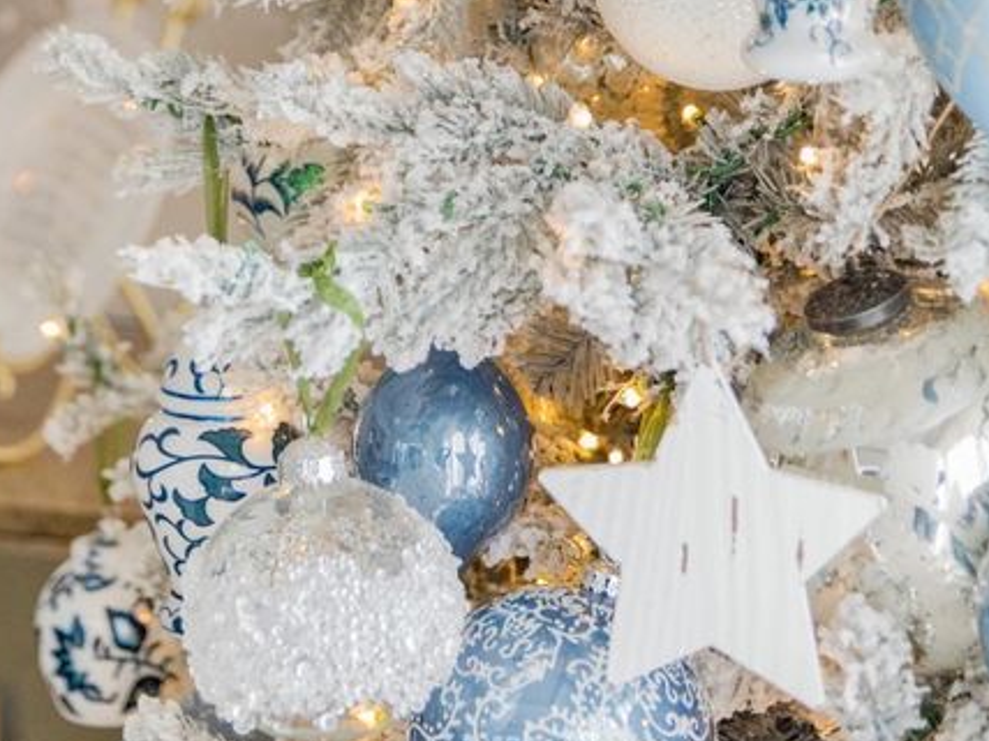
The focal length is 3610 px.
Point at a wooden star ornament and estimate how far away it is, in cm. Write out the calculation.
Location: (715, 543)
Opposite edges: (650, 460), (821, 705)
Span in the image = sqrt((821 - 650)**2 + (705 - 460)**2) = 299 px
Physical span ~ 11.1 cm
Distance from the camera = focal length * physical span / span in the image = 3610 * 11.1 / 299 = 134.0 cm
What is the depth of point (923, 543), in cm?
135.7
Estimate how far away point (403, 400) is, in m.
1.447
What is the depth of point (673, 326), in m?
1.342
